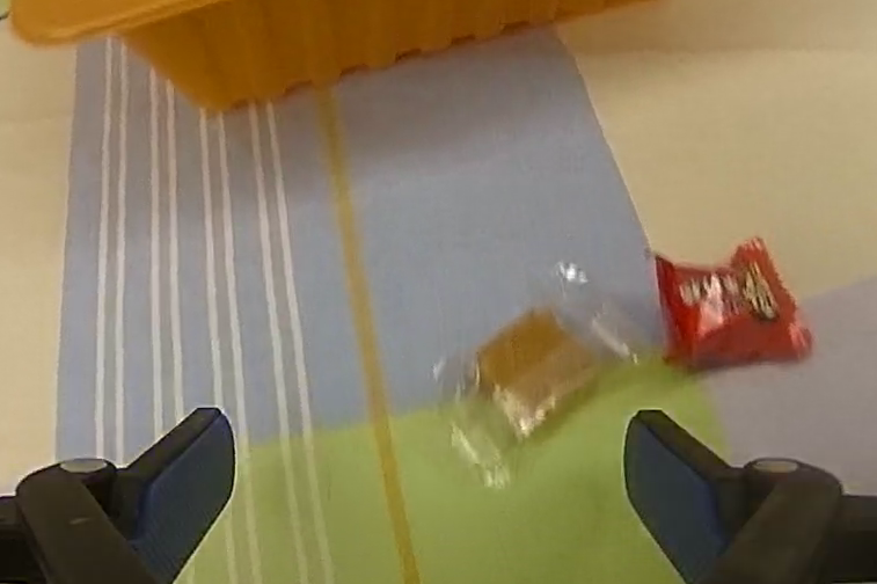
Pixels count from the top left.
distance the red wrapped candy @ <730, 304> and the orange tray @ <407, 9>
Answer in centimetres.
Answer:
10.8 cm
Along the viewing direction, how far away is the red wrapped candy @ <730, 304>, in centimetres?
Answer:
17.7 cm
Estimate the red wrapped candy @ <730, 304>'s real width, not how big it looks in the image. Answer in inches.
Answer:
0.9 in
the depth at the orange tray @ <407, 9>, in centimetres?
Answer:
21.7 cm
